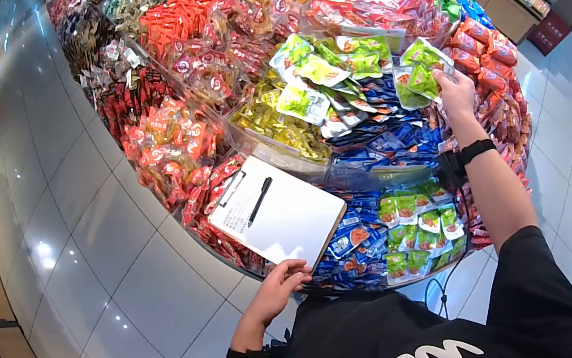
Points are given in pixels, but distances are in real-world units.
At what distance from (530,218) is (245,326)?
1.570 ft

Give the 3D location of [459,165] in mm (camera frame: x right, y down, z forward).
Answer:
(295, -26, 408)

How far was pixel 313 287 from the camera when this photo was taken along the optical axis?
0.671 metres

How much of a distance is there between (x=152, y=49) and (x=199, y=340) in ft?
4.858

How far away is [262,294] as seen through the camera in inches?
17.18

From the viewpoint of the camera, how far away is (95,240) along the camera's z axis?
147.7 cm

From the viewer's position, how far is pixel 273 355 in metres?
0.412

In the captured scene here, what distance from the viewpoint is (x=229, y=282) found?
1479 millimetres

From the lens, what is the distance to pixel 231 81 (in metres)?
0.665

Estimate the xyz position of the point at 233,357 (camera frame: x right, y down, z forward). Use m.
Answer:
(-0.101, 0.288, 0.383)

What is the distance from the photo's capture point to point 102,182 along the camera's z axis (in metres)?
1.605

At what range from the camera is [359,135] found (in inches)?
23.33

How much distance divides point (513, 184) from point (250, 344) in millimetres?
487

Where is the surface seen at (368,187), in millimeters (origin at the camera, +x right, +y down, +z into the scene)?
(234, 23, 766)

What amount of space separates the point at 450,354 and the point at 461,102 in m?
0.407

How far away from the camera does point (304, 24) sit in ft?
2.094
